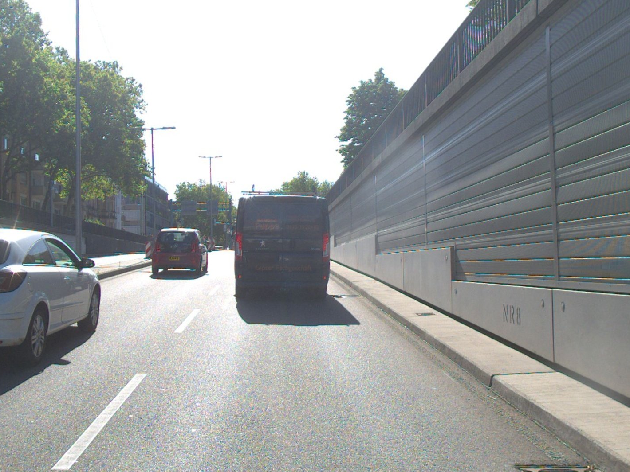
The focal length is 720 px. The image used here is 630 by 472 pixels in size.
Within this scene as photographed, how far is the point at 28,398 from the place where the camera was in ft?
20.6

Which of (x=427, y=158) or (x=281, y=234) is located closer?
(x=427, y=158)

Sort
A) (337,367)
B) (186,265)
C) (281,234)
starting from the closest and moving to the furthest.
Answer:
(337,367), (281,234), (186,265)

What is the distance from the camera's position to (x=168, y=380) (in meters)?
7.15

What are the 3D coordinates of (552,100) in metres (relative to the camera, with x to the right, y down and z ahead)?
(2.41, -1.31, 7.36)

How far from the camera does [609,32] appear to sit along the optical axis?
20.2 feet

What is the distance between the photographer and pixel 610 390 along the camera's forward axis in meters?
6.32

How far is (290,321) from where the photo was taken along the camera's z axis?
11928 mm

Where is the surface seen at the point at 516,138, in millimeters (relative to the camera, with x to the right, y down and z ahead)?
(2349, -1086, 8469)

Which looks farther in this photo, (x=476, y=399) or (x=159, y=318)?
(x=159, y=318)

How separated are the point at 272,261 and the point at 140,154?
66558 mm

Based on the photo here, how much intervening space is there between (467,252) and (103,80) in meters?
63.9

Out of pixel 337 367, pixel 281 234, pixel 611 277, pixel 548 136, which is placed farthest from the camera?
pixel 281 234

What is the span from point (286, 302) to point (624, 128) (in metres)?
9.75

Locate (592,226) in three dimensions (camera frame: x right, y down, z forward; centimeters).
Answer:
(249, -8, 653)

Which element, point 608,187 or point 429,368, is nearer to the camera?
point 608,187

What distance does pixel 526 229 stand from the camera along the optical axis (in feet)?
26.9

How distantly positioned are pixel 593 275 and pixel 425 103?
27.1 ft

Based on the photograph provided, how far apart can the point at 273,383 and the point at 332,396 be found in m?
0.84

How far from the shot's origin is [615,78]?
237 inches

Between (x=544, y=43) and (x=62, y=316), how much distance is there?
20.4 ft

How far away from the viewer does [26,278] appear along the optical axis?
7.19m

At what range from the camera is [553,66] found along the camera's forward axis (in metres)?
7.31
